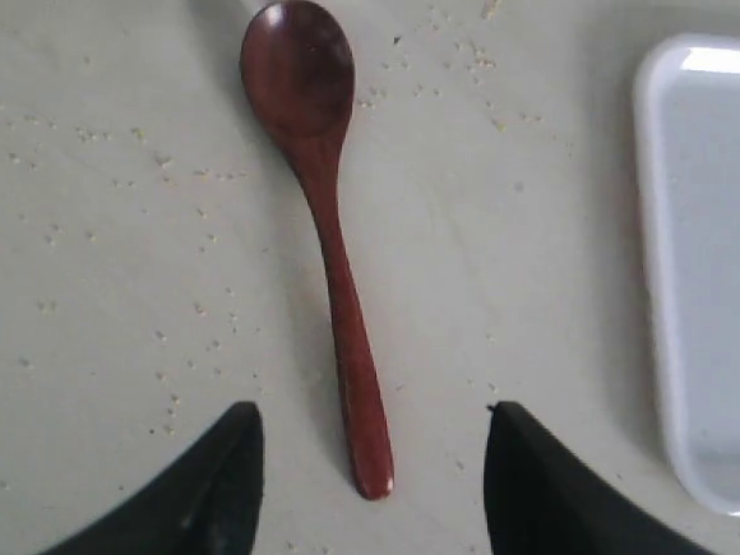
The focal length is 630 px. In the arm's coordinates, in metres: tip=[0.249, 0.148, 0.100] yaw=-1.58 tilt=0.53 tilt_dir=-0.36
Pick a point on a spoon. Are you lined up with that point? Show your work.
Spoon: pixel (297, 69)
Spot straight below the gripper: (314, 408)
Error right in the image ≈ -0.011 m
Error up in the image ≈ 0.120 m
Image right, in the arm's axes = (cos(yaw), sin(yaw)) = (cos(-1.58), sin(-1.58)) = (-0.009, -1.000)
Image up, in the arm's axes = (-sin(yaw), cos(yaw)) = (1.000, -0.009)
Move = error right · image right + error up · image up = -0.011 · (-0.009, -1.000) + 0.120 · (1.000, -0.009) = (0.120, 0.010) m
Target = tip + move = (0.249, 0.148) + (0.120, 0.010) = (0.369, 0.158) m
Length of the move = √(0.120² + 0.010²) = 0.120 m
Lined up (within 0.02 m)? 0.120 ≥ 0.02, so no
